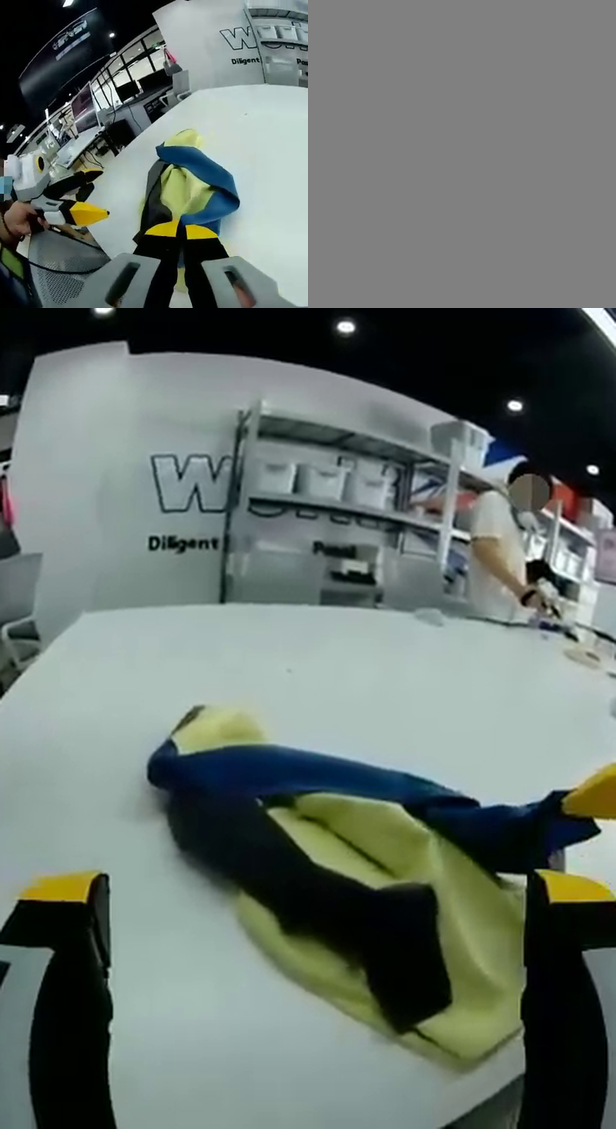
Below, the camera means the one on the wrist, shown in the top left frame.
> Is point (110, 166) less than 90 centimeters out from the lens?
yes
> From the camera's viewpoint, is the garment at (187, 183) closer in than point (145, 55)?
yes
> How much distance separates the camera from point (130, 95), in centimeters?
approx. 279.1 centimeters
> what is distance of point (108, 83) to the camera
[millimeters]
approx. 4667 millimeters
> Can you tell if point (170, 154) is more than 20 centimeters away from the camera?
yes
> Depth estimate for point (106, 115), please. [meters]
approx. 2.819 meters
